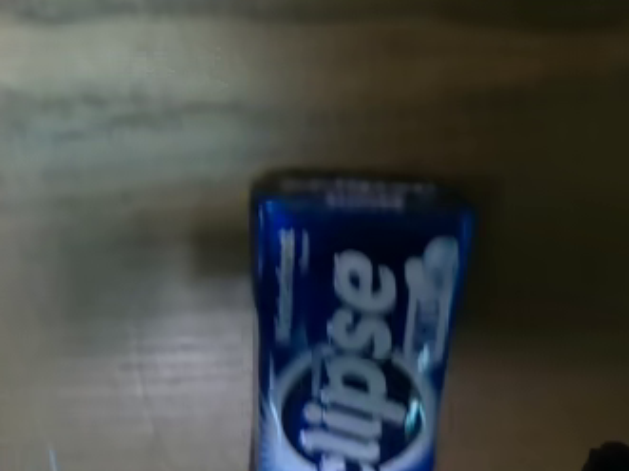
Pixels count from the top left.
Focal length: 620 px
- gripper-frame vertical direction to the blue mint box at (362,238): up
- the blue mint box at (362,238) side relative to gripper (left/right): right
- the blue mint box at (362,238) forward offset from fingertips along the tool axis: 0.7 inches
